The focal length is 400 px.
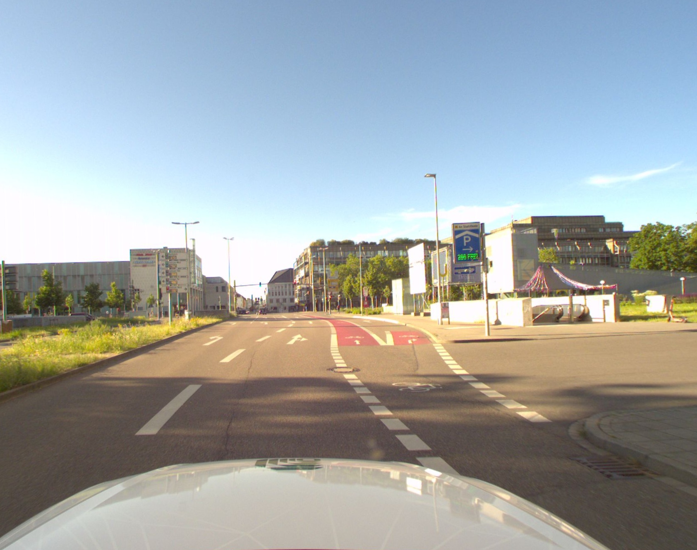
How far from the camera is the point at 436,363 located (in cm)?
1025

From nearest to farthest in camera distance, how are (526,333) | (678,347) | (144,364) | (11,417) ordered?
(11,417)
(144,364)
(678,347)
(526,333)

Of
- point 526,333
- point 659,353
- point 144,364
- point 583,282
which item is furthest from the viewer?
point 583,282

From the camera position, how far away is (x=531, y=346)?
12959 millimetres

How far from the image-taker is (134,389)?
672cm

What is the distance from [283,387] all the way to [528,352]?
24.9ft

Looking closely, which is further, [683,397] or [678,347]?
[678,347]

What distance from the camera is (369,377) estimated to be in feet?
27.6

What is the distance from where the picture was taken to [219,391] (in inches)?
263

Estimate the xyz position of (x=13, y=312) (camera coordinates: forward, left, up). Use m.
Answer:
(52.05, 49.97, -5.28)

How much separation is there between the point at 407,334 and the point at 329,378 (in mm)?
10545

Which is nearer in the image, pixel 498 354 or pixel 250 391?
pixel 250 391

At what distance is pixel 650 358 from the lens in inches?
411

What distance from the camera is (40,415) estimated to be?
16.3 feet

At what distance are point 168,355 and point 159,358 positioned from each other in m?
0.70

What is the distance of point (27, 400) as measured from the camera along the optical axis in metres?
5.64

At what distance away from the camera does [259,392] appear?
6.67m

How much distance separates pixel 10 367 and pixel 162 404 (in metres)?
3.57

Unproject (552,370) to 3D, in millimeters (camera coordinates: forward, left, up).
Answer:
(9033, -4112, -1984)

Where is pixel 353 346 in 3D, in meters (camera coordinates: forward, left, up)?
(13.92, -0.06, -2.45)

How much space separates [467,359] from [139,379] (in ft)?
26.1

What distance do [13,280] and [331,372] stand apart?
91.6 feet

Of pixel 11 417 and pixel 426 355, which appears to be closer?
pixel 11 417
